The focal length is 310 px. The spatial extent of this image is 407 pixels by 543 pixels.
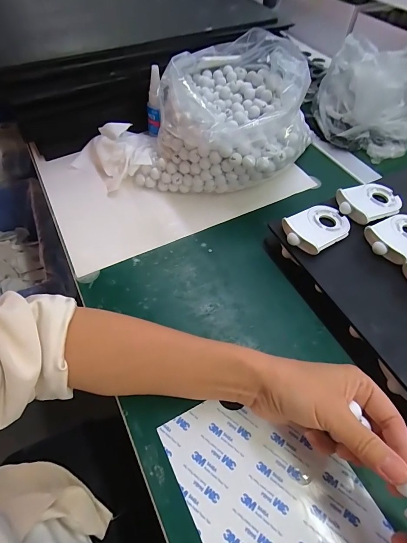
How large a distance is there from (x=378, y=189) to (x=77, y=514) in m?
0.561

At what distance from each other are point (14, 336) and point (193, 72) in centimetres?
46.8

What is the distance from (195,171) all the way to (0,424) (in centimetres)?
35.3

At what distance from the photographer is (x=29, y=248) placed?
875 mm

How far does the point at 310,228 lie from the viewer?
37.0cm

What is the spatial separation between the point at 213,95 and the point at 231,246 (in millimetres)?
241

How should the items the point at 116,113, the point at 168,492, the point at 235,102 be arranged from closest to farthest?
the point at 168,492 < the point at 235,102 < the point at 116,113

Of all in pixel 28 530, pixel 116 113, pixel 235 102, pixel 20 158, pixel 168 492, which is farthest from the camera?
pixel 20 158

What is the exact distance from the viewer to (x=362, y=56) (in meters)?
0.478

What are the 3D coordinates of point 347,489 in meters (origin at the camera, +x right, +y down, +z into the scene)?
(0.122, 0.184, 0.259)

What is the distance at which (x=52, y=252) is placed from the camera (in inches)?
29.18

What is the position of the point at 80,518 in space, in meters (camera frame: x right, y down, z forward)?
(-0.145, 0.291, 0.362)

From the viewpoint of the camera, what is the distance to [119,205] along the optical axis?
1.535ft

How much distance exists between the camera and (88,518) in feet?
1.213

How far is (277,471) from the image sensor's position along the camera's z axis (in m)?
0.265

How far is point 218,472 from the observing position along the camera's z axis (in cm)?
26.4

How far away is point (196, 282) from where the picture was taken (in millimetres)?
379

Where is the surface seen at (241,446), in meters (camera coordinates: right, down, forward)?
(0.034, 0.158, 0.276)

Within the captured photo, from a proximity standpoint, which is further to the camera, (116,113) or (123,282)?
(116,113)

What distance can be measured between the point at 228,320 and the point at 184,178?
0.220m

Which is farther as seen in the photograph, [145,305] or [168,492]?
[145,305]

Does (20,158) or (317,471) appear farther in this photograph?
(20,158)

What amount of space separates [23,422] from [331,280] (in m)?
0.528
